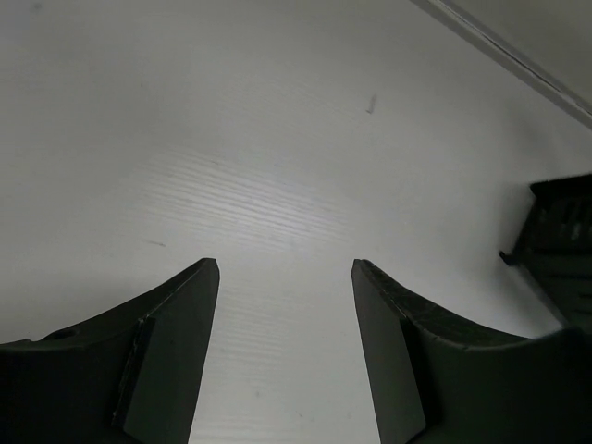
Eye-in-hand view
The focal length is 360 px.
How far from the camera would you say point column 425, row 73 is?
Approx. 34.9 centimetres.
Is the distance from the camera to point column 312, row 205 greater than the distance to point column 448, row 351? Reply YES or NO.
YES.
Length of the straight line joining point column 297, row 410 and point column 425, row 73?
Approx. 32.0 centimetres.
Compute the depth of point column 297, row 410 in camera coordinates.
Approx. 26.3 centimetres.
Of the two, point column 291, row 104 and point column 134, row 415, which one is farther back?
Point column 291, row 104.
